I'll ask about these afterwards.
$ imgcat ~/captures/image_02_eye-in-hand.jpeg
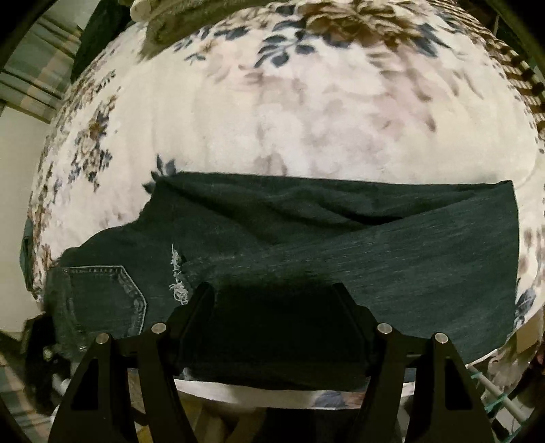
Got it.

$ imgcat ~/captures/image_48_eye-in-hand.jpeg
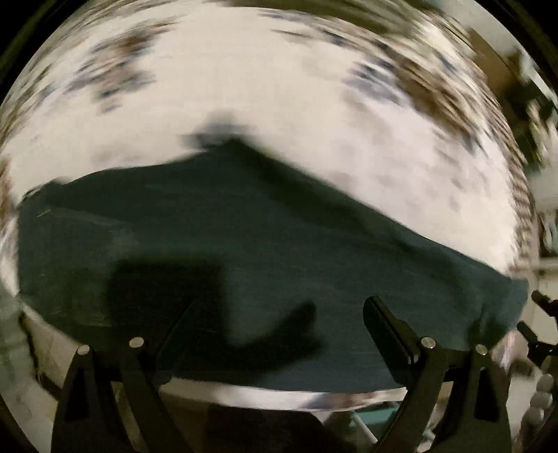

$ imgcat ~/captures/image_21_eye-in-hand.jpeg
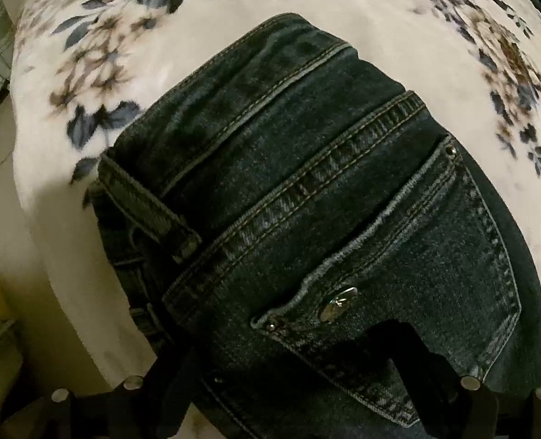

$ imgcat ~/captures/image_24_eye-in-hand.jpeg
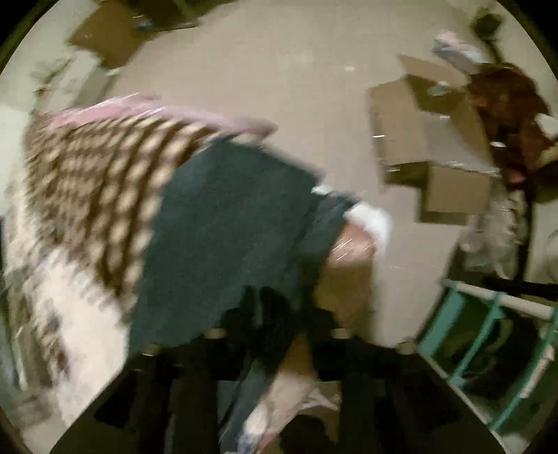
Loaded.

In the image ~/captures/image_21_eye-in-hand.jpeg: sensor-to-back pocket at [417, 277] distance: 4.0 inches
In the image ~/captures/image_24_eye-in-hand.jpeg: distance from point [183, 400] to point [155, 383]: 0.5 inches
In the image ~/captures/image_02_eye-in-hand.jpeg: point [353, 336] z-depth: 2.9 inches
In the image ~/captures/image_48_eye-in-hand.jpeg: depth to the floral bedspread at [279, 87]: 6.4 inches
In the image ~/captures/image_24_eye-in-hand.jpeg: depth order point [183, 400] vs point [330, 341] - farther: point [330, 341]
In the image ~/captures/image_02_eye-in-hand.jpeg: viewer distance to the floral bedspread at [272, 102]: 6.2 inches
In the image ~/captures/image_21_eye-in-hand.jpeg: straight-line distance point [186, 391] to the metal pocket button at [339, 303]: 2.5 inches
